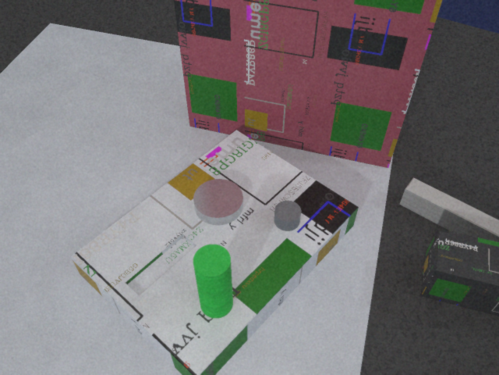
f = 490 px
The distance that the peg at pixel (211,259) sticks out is 0.051m.
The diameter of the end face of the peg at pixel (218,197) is 0.036m.
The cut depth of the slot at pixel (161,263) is 0.004m.
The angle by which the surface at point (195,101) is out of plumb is 0 deg.
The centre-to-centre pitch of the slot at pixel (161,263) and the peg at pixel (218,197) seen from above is 0.061m.
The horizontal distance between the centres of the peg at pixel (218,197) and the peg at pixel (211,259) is 0.078m.
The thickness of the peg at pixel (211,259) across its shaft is 0.021m.
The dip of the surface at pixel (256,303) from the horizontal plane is 0 deg.
